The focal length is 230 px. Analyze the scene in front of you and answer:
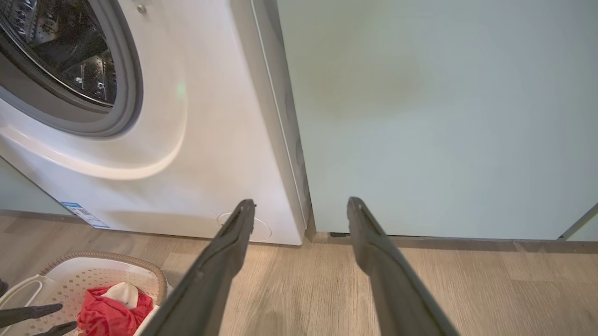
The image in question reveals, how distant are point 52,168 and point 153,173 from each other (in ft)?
0.806

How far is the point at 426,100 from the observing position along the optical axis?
0.224 metres

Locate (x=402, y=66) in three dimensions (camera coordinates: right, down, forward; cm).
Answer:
(9.5, -9.5, 20.4)

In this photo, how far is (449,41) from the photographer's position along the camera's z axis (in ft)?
0.607

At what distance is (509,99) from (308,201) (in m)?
0.330

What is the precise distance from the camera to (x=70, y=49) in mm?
447

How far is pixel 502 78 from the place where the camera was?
0.198 meters

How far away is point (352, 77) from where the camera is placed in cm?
21.7

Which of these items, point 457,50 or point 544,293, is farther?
point 544,293

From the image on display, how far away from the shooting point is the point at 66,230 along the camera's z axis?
67.0 cm

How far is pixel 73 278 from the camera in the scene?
409 mm

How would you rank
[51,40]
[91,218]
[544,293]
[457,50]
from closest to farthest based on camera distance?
[457,50]
[544,293]
[51,40]
[91,218]

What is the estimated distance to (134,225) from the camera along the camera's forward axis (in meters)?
0.545

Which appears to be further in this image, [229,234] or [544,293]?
[544,293]

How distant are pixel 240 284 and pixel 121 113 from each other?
0.377 m

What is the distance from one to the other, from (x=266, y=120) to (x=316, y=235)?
34.1 centimetres

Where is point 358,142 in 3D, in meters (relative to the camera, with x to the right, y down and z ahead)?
(0.072, -0.033, 0.270)

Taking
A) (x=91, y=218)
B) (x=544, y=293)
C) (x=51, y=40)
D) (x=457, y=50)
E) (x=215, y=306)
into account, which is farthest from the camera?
(x=91, y=218)

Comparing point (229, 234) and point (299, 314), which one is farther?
point (299, 314)

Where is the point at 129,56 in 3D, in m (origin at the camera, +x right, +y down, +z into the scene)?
(-0.191, -0.129, 0.249)

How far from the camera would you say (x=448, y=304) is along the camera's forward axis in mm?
386

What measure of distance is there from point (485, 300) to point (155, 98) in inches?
23.97

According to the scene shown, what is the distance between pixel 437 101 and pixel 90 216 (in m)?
0.768
